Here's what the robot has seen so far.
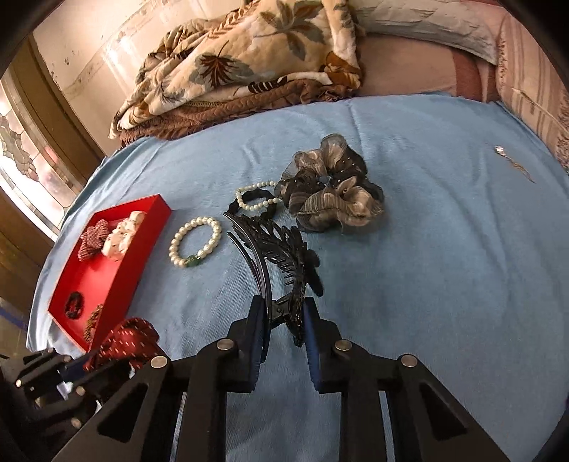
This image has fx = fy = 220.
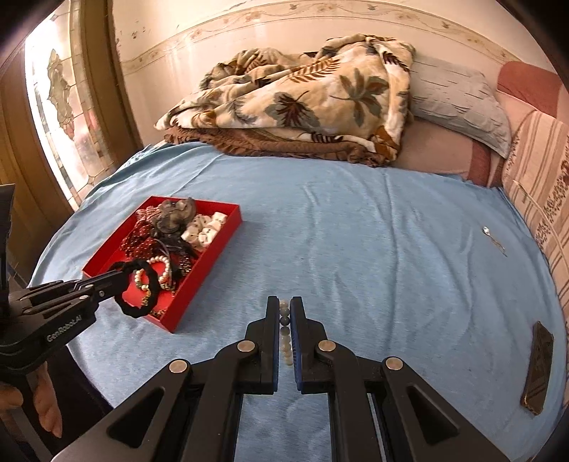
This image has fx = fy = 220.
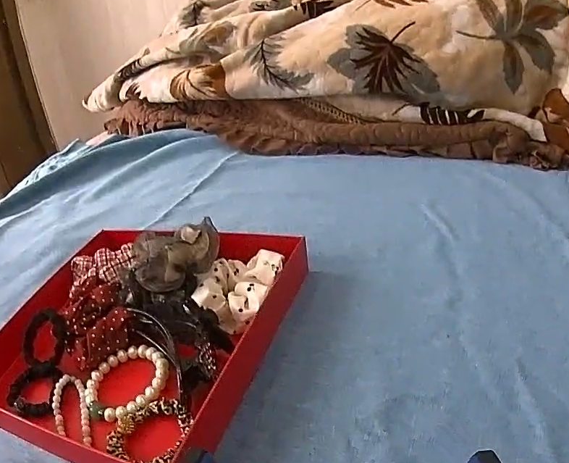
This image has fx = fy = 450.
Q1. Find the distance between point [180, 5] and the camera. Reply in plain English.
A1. Around 986 millimetres.

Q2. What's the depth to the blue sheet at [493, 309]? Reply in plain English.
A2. The depth is 315 millimetres.

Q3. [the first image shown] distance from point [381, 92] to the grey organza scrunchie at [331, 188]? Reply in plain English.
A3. That's roughly 396 millimetres.

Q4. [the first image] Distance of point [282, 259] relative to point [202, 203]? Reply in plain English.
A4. About 189 millimetres.

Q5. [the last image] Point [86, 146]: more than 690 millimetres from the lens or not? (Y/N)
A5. Y

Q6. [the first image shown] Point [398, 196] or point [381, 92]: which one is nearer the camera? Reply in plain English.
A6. Looks like point [398, 196].

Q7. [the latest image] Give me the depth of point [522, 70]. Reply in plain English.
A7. 506 millimetres, roughly.

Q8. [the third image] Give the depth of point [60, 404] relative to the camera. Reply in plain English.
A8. About 286 millimetres.

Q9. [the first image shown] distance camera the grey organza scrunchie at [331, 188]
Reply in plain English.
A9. Looks like 172 millimetres.

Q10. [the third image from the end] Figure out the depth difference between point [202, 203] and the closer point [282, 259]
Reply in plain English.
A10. About 141 millimetres.

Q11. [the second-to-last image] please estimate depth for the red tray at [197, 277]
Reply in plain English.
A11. It's about 284 millimetres away.

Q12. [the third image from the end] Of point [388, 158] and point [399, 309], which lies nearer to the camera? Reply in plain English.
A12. Should be point [399, 309].

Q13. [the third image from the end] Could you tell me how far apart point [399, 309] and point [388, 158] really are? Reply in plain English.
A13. About 184 millimetres, straight-line.

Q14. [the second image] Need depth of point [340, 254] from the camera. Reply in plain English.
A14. Estimated at 322 millimetres.

